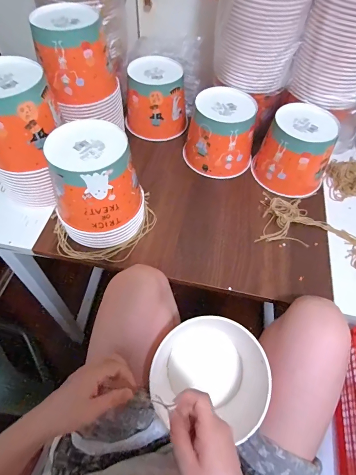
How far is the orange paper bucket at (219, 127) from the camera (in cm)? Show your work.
Endpoints: (219, 86), (219, 179)
Real span: about 20.5 cm
Apparent span = 179 - 86 = 93 px
Focal length: about 300 px
Distance = focal length * real span / apparent span = 300 * 20.5 / 93 = 66.1 cm
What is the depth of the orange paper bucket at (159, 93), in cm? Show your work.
Endpoints: (156, 55), (156, 141)
Real span: about 20.7 cm
Apparent span = 141 - 55 = 86 px
Distance = focal length * real span / apparent span = 300 * 20.7 / 86 = 72.2 cm
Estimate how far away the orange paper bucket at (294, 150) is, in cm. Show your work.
Endpoints: (312, 104), (279, 195)
Real span: about 20.5 cm
Apparent span = sqrt((312 - 279)^2 + (195 - 104)^2) = 97 px
Distance = focal length * real span / apparent span = 300 * 20.5 / 97 = 63.4 cm
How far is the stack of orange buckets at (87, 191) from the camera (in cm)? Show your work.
Endpoints: (82, 120), (109, 247)
Real span: about 23.3 cm
Apparent span = sqrt((109 - 82)^2 + (247 - 120)^2) = 130 px
Distance = focal length * real span / apparent span = 300 * 23.3 / 130 = 53.8 cm
